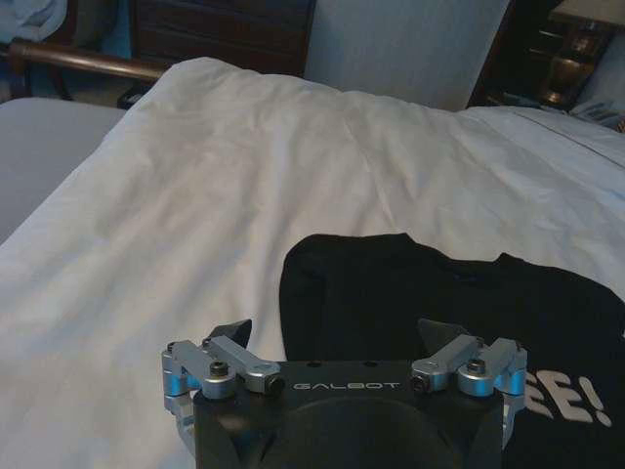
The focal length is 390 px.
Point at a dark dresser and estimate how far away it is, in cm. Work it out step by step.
Pixel: (257, 34)
Edges: (131, 38), (309, 38)
Apparent span = 309 - 131 = 178 px
True span ≈ 114.5 cm
Depth = focal length · true span / apparent span = 390 · 114.5 / 178 = 250.9 cm
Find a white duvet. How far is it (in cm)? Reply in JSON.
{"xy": [159, 244], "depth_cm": 43.8}
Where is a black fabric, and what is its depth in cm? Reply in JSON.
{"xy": [354, 293], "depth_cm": 40.4}
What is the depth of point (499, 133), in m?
1.252
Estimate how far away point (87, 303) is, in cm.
34.5
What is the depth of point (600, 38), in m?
2.133
